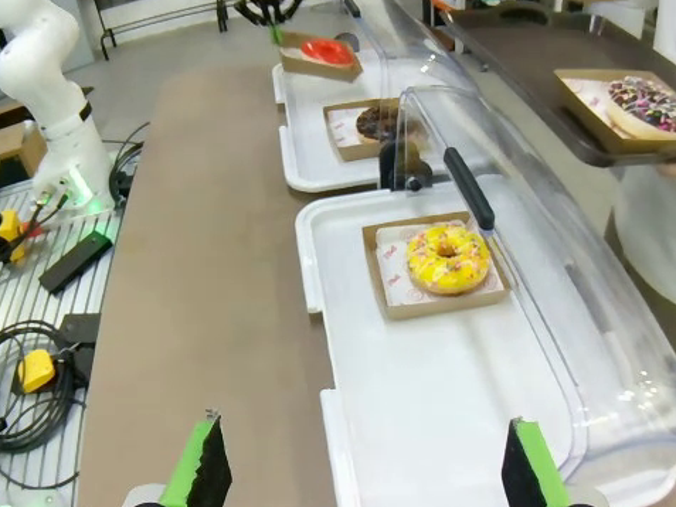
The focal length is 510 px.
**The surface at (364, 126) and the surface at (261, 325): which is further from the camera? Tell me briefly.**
The surface at (364, 126) is further away.

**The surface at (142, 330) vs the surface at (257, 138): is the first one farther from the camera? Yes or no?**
No.

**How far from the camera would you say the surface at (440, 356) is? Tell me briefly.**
Estimated at 49.7 cm.

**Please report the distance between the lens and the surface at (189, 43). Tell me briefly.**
Roughly 355.5 cm.

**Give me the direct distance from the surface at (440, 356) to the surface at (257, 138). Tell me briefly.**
Estimated: 50.9 cm.

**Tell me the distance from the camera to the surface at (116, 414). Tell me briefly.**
Its depth is about 48.3 cm.

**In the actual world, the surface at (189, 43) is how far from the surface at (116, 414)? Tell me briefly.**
Straight line: 364.7 cm.

